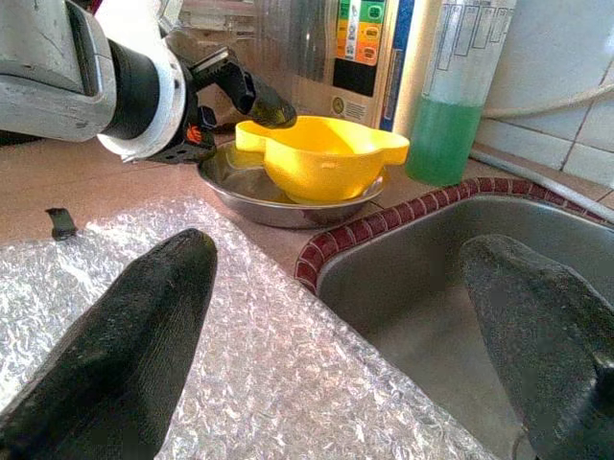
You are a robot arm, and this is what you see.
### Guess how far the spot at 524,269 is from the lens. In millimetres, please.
From where the picture was taken, the spot at 524,269 is about 77 millimetres away.

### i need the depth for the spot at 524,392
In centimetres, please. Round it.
Looking through the camera, the spot at 524,392 is about 7 centimetres away.

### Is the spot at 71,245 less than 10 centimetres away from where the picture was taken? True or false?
False.

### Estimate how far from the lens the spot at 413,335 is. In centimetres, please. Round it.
Relative to the camera, the spot at 413,335 sits at a depth of 41 centimetres.

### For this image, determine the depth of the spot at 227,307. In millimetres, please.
The z-distance from the camera to the spot at 227,307 is 196 millimetres.

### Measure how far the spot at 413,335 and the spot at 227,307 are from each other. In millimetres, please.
The Euclidean distance from the spot at 413,335 to the spot at 227,307 measures 269 millimetres.

